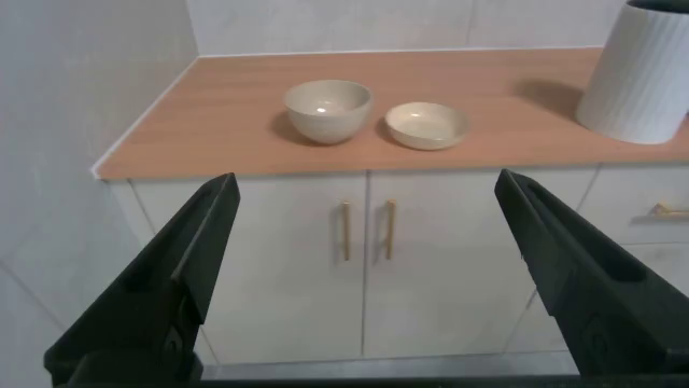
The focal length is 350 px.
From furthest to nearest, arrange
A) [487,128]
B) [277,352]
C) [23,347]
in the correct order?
1. [277,352]
2. [487,128]
3. [23,347]

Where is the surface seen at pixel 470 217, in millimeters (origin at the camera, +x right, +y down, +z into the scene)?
(227, 32, 619)

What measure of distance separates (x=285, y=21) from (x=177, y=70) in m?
0.308

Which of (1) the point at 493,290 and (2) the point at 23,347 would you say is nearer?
(2) the point at 23,347

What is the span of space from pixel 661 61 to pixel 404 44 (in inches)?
23.05

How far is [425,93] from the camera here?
736mm

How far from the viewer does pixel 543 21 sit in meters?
0.921

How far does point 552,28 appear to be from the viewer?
93.4cm

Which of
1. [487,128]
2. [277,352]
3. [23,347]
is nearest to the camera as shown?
[23,347]

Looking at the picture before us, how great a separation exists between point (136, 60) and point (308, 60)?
41.4 cm

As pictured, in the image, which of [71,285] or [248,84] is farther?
[248,84]

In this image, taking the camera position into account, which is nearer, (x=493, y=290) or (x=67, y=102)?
(x=67, y=102)

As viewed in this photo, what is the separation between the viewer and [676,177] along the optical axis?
59.3cm

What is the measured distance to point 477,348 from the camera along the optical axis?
0.913m

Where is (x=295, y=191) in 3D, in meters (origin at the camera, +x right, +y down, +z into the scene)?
(-0.075, -0.012, 0.558)

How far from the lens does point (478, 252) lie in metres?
0.680

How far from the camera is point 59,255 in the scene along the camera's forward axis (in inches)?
18.17

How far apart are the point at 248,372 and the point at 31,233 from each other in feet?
2.380

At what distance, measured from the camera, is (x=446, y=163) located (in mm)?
533

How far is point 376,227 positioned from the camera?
2.061 feet

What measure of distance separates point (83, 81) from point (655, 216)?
3.265 feet

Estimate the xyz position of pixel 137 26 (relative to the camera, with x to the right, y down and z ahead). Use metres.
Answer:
(-0.374, -0.314, 0.634)

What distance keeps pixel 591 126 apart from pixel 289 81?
599mm
